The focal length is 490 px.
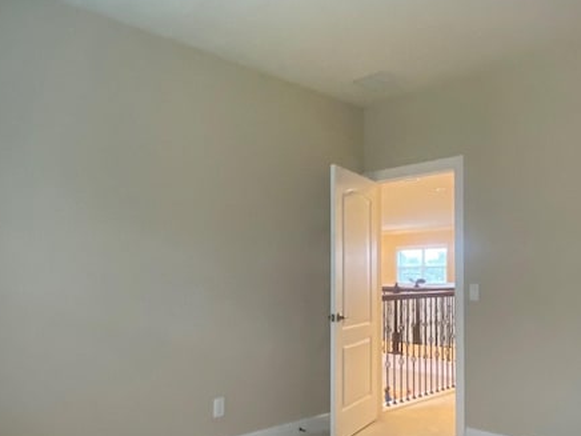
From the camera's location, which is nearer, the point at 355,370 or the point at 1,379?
the point at 1,379

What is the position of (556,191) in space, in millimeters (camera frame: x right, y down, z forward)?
(1713, -174, 3044)

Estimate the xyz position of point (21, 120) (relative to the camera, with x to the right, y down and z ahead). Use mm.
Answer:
(-1333, -479, 2679)

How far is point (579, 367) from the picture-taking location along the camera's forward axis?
2.84m

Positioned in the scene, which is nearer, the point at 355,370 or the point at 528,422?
the point at 528,422

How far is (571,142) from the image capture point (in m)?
3.00

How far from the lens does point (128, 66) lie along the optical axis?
3055 millimetres

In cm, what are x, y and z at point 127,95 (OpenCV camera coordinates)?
(-93, -70, 303)

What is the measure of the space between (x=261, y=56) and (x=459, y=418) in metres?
2.87

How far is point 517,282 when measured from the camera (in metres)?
3.18

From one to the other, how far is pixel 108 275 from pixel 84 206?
398mm

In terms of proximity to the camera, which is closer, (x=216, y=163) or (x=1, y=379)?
(x=1, y=379)

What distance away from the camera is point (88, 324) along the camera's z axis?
2773 millimetres

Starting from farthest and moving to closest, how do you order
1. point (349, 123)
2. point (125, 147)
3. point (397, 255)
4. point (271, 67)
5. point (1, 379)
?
point (397, 255) > point (349, 123) > point (271, 67) > point (125, 147) > point (1, 379)

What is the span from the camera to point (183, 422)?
3066 millimetres

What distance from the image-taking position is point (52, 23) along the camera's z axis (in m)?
2.81

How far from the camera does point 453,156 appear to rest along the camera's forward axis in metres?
3.63

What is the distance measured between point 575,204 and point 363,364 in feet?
6.31

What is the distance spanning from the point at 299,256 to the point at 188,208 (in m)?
0.97

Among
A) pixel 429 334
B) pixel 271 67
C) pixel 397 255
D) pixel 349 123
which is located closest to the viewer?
pixel 271 67

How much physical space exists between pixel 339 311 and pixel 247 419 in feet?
3.18

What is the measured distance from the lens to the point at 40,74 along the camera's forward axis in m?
2.76

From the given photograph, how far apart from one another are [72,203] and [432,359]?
13.5ft
